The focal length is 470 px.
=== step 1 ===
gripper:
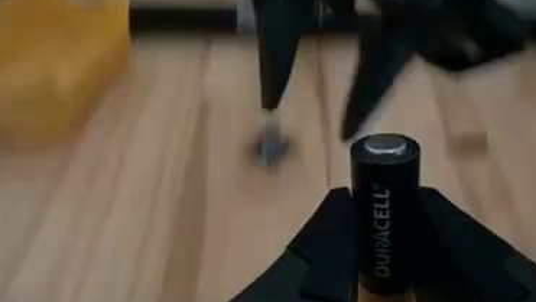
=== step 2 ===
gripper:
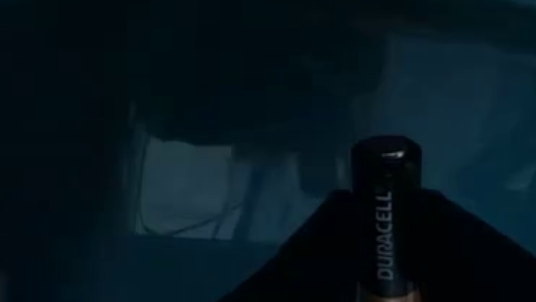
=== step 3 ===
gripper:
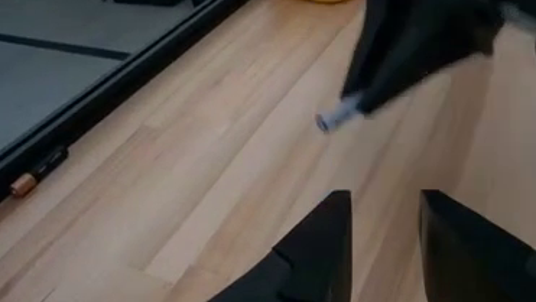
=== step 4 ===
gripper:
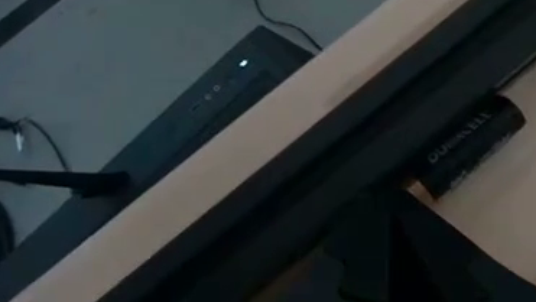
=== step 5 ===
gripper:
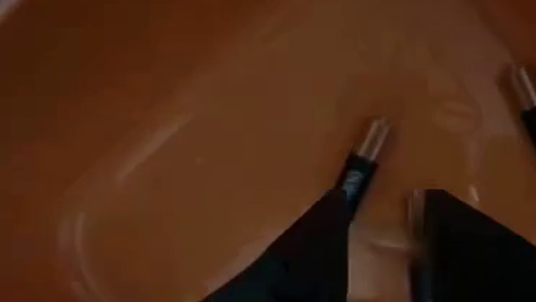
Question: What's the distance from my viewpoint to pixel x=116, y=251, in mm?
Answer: 178 mm

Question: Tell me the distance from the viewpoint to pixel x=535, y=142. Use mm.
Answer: 137 mm

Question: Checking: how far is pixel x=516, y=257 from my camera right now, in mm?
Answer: 67 mm

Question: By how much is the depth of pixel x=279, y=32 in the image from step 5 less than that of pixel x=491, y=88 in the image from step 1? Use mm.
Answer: 397 mm

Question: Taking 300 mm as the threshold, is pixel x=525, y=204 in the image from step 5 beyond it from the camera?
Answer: Nope

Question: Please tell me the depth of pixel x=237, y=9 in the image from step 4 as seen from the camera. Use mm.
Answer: 1117 mm

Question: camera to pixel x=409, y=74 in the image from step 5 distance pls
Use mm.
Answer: 147 mm

